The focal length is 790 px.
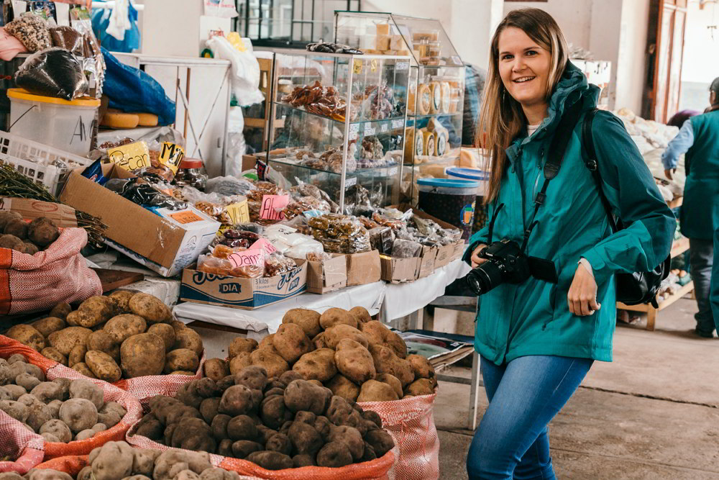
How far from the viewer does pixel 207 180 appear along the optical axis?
4.13 m

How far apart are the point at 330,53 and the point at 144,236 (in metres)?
1.84

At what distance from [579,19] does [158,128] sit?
7.89m

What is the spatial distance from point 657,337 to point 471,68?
2.89 m

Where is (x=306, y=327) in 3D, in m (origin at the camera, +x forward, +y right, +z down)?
(2.46, -0.16, 0.27)

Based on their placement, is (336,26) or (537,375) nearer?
(537,375)

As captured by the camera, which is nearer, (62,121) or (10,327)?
(10,327)

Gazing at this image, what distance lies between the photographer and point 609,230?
2.18 m

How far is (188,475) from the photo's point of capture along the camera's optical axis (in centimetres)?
159

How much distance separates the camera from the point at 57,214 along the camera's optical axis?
279 centimetres

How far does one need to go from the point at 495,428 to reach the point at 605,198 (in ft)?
2.29

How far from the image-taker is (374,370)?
226 cm

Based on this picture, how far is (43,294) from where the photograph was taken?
2.46 metres

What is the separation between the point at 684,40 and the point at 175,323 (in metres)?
12.9

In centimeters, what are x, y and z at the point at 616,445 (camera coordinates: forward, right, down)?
(414, 135, 108)

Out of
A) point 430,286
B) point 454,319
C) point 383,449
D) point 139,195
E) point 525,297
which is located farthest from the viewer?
point 454,319

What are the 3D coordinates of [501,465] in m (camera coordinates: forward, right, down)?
(2.16, 0.39, 0.62)

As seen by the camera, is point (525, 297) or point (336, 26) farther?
point (336, 26)

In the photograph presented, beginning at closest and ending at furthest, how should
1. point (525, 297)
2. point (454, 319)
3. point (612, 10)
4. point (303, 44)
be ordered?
1. point (525, 297)
2. point (454, 319)
3. point (612, 10)
4. point (303, 44)

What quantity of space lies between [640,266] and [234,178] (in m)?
2.51

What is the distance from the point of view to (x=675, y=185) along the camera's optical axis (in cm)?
703

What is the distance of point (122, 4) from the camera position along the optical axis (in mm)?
7344

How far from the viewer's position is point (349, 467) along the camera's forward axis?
1.78m
